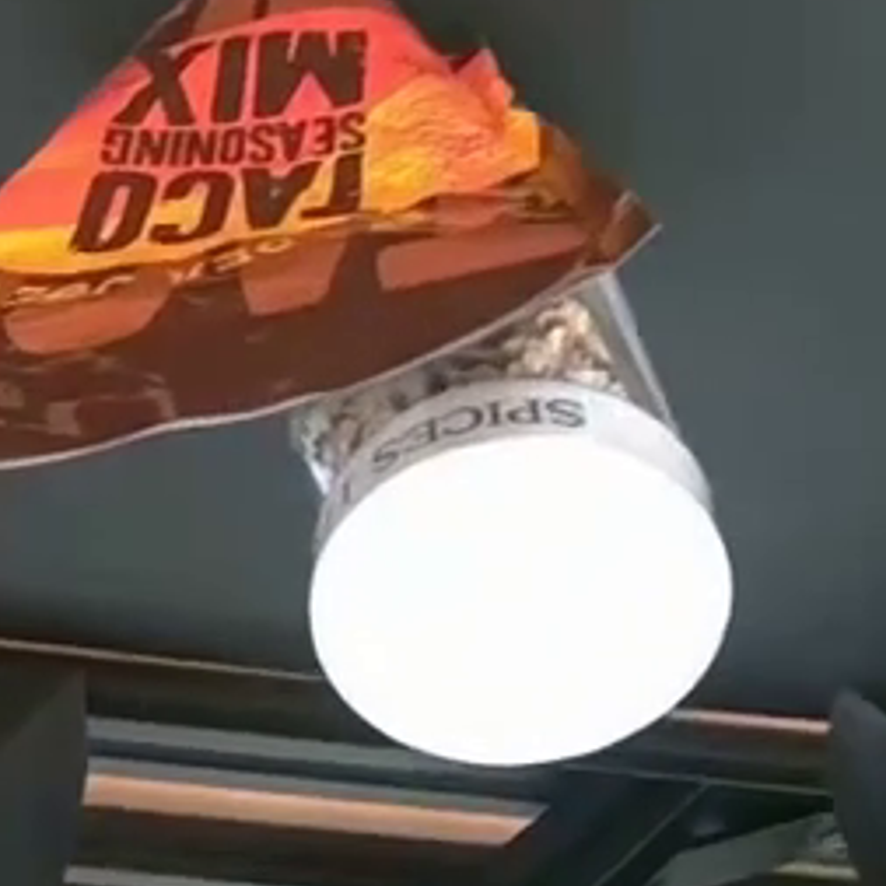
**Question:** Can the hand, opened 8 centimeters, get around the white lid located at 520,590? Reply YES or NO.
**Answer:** YES.

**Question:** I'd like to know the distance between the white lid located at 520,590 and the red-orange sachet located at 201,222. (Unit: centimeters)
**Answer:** approx 5.8 centimeters

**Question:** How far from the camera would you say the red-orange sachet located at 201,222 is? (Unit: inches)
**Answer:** Somewhere near 5.3 inches.

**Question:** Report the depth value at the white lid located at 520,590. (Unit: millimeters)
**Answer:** 127 millimeters or so.

